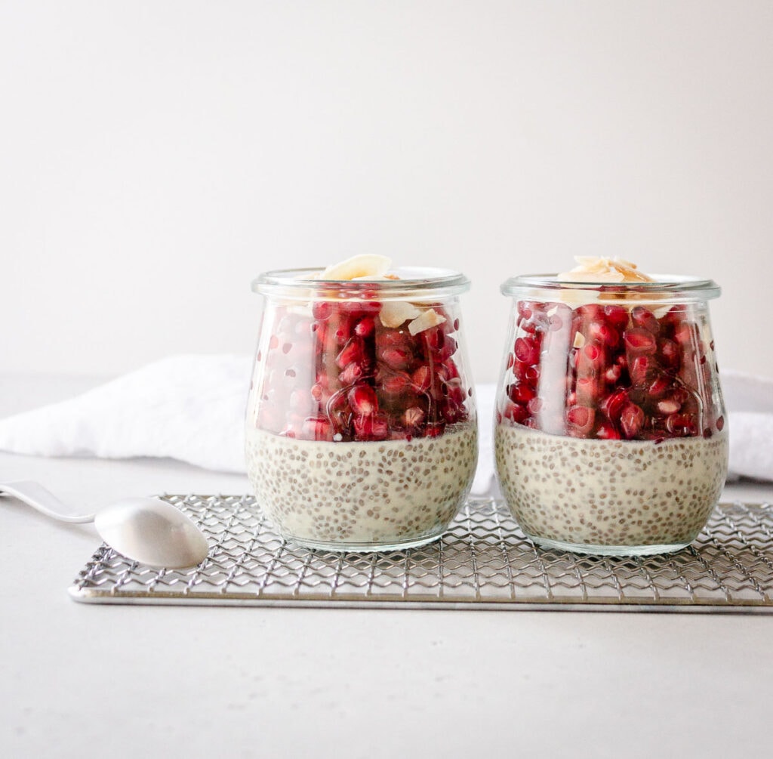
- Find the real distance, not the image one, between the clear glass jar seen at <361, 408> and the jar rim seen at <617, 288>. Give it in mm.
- Close to 84 millimetres.
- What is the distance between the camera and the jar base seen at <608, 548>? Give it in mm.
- About 446 millimetres from the camera.
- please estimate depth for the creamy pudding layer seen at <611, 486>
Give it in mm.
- Estimated at 436 millimetres.
